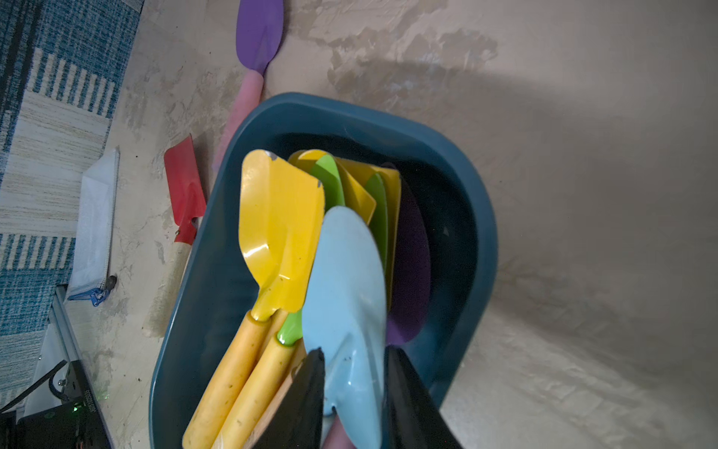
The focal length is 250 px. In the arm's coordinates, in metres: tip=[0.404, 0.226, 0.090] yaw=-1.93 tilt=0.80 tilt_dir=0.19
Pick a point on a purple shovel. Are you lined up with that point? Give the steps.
Purple shovel: at (260, 16)
Going straight down, the gripper lands at: (401, 337)
Offset right in the image: about -0.146 m
Offset up in the image: about 0.280 m
Image right, in the arm's axes = (cos(yaw), sin(yaw)) = (cos(-1.93), sin(-1.93)) = (-0.352, -0.936)
Image up, in the arm's axes = (-sin(yaw), cos(yaw)) = (0.936, -0.352)
Move = offset right * image right + offset up * image up = -0.146 * (-0.352, -0.936) + 0.280 * (0.936, -0.352) = (0.313, 0.038) m
Target = tip + move = (0.404, 0.226) + (0.313, 0.038) = (0.717, 0.264) m
Distance to move = sqrt(0.313^2 + 0.038^2) = 0.315 m
Lined up (within 0.02 m)? 0.315 >= 0.02, so no
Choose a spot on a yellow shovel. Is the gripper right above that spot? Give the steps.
Yellow shovel: at (282, 194)
Going straight down, the gripper lands at: (401, 337)
Offset right in the image: about -0.057 m
Offset up in the image: about 0.075 m
Image right, in the arm's axes = (cos(yaw), sin(yaw)) = (cos(-1.93), sin(-1.93)) = (-0.352, -0.936)
Image up, in the arm's axes = (-sin(yaw), cos(yaw)) = (0.936, -0.352)
Move = offset right * image right + offset up * image up = -0.057 * (-0.352, -0.936) + 0.075 * (0.936, -0.352) = (0.090, 0.027) m
Target = tip + move = (0.404, 0.226) + (0.090, 0.027) = (0.494, 0.253) m
Distance to move = sqrt(0.090^2 + 0.027^2) = 0.094 m
Lined up (within 0.02 m)? 0.094 >= 0.02, so no
